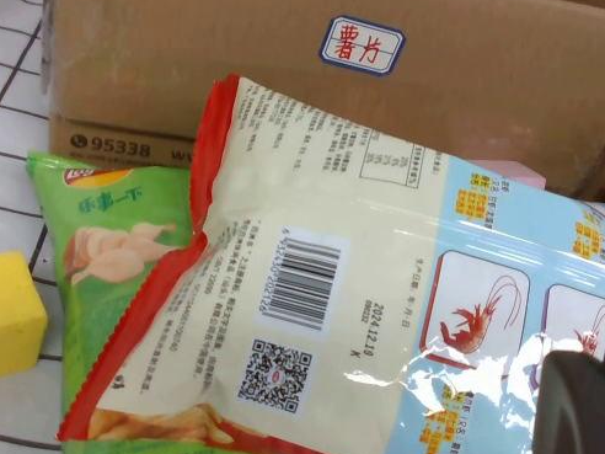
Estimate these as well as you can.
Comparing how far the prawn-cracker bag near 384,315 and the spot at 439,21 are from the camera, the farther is the spot at 439,21.
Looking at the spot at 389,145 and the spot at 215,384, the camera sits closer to the spot at 215,384.
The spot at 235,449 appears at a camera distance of 229 mm.
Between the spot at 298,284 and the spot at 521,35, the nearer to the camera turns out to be the spot at 298,284.
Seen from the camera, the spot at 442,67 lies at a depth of 360 mm.
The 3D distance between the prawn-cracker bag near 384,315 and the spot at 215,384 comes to 54 mm.
